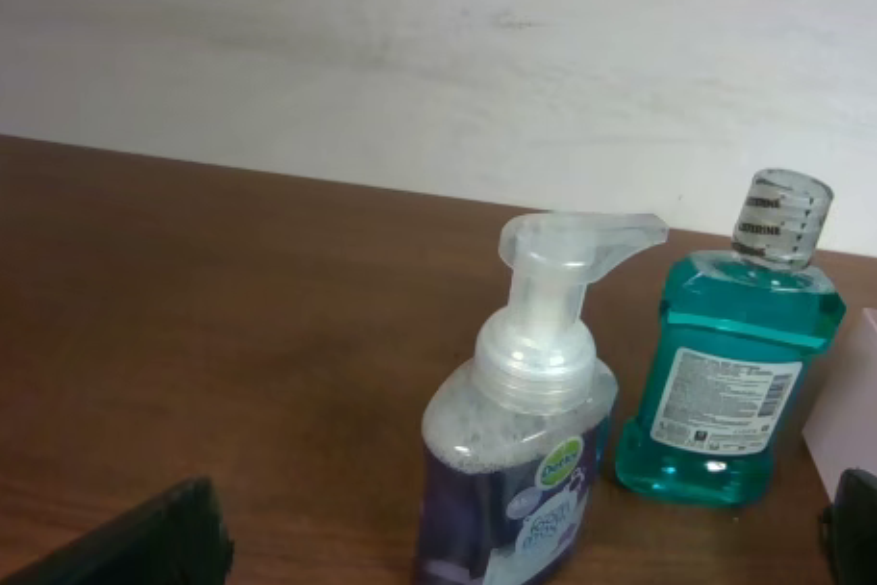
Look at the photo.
1. If the hand keeps moving straight where it points, how far until the fingertips are level with the soap bottle seen at [520, 408]?
A: 19.7 cm
B: 9.5 cm
B
2. Forward distance along the gripper's axis, fingertips to the teal mouthwash bottle seen at [751, 310]?
A: 7.3 cm
B: 15.6 cm
B
3. sideways move needed to align with the teal mouthwash bottle seen at [751, 310]?
A: left: 9.1 cm
B: right: 9.1 cm
B
